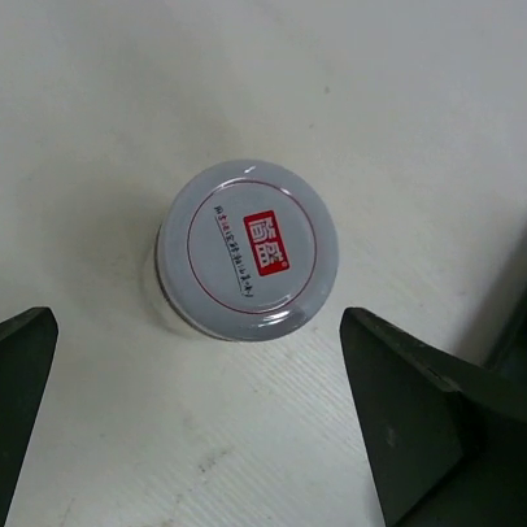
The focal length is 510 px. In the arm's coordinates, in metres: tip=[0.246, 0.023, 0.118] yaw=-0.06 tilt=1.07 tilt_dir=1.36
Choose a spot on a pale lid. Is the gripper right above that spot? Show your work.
Pale lid: at (245, 249)
Going straight down, the gripper lands at: (187, 323)
Gap right in the picture ≈ 0.019 m
Gap up in the picture ≈ 0.024 m
Picture right, in the arm's axes = (cos(yaw), sin(yaw)) = (cos(-0.06), sin(-0.06)) = (0.998, -0.060)
Picture up, in the arm's axes = (-sin(yaw), cos(yaw)) = (0.060, 0.998)
Move = gap right * picture right + gap up * picture up = 0.019 * (0.998, -0.060) + 0.024 * (0.060, 0.998) = (0.020, 0.023) m
New position = tip + move = (0.246, 0.023) + (0.020, 0.023) = (0.266, 0.046) m
Distance to move = sqrt(0.020^2 + 0.023^2) = 0.030 m
Lined up (within 0.02 m)? 0.030 >= 0.02, so no
